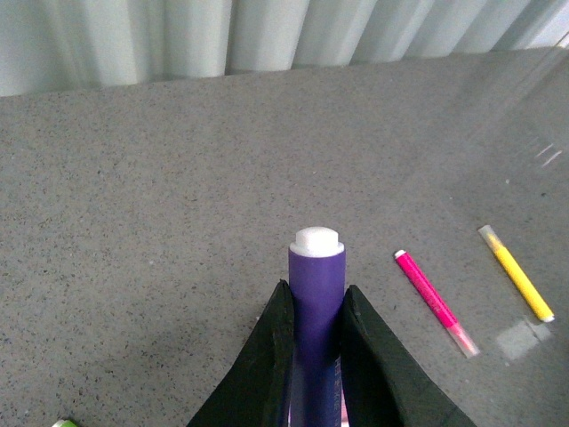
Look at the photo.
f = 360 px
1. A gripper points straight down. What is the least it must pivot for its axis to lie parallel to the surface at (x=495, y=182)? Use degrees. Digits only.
90
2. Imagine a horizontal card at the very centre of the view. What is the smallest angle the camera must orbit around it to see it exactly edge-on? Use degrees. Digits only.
52
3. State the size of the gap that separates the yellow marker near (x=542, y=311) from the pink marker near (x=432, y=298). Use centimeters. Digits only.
10
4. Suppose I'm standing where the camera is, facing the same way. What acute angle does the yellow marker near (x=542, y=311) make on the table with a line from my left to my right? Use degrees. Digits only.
70
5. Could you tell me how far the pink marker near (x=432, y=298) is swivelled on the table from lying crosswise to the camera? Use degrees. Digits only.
56
